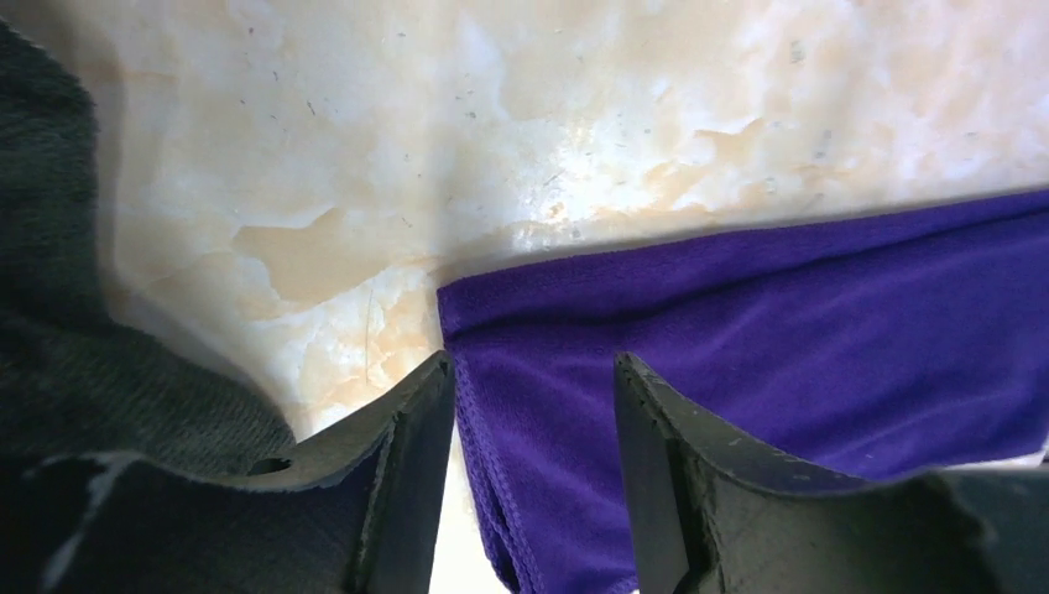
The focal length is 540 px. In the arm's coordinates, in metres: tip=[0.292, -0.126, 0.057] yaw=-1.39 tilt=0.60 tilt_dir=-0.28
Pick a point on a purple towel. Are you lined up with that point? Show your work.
Purple towel: at (850, 333)
Spot straight below the gripper: (500, 316)
Offset right in the image ≈ 0.157 m
Offset up in the image ≈ -0.025 m
Image right, in the arm's axes = (cos(yaw), sin(yaw)) = (cos(-1.39), sin(-1.39)) = (0.180, -0.984)
Image up, in the arm's axes = (-sin(yaw), cos(yaw)) = (0.984, 0.180)
Move = offset right × image right + offset up × image up = 0.157 × (0.180, -0.984) + (-0.025) × (0.984, 0.180) = (0.004, -0.159) m
Target = tip + move = (0.292, -0.126) + (0.004, -0.159) = (0.296, -0.285) m
Distance to move = √(0.004² + (-0.159)²) = 0.159 m
Lined up (within 0.02 m)? 0.159 ≥ 0.02, so no
